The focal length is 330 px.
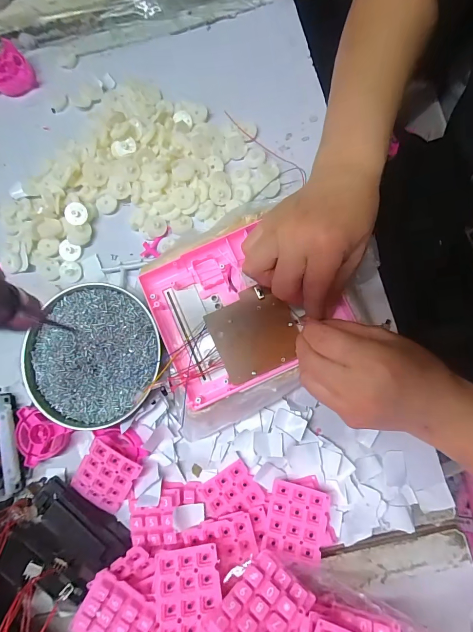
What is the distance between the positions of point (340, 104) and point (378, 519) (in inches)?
14.48

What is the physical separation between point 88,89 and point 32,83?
7.1cm

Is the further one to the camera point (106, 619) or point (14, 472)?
point (14, 472)

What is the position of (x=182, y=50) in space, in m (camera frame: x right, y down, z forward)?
(-0.065, -0.316, 0.391)

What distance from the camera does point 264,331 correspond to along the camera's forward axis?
29.5 centimetres

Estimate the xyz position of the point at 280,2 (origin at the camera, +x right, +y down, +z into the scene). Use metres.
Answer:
(0.051, -0.364, 0.381)

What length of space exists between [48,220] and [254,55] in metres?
0.300

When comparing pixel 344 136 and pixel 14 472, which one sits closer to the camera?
pixel 344 136

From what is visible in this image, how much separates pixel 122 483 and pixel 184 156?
33.5cm

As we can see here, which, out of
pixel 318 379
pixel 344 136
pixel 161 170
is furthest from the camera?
pixel 161 170

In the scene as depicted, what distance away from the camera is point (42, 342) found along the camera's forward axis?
1.066 ft

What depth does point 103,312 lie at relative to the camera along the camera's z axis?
1.041ft

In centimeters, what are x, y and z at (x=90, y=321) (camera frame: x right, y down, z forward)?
(-14.0, 0.5, 31.4)

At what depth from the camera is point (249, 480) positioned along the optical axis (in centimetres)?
30.4

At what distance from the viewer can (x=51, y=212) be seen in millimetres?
352

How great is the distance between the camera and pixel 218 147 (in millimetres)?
354

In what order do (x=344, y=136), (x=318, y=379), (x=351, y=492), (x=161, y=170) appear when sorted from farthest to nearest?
1. (x=161, y=170)
2. (x=351, y=492)
3. (x=344, y=136)
4. (x=318, y=379)

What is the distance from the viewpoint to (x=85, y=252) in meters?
0.353

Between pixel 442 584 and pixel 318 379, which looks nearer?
pixel 318 379

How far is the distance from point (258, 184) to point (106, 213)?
0.169 meters

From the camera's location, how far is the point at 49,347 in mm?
318

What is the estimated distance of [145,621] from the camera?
25.5 cm

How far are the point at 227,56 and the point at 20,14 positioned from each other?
0.246 metres
